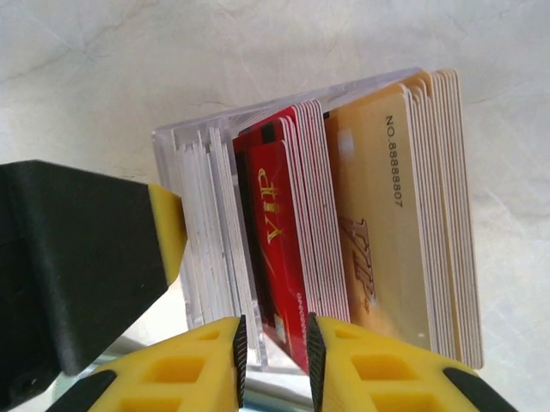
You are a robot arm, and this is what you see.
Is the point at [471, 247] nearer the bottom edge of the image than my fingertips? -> no
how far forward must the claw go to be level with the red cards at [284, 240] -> approximately 30 mm
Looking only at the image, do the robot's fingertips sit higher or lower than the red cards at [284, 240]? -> lower
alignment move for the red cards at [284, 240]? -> right by 3 mm, up by 12 mm
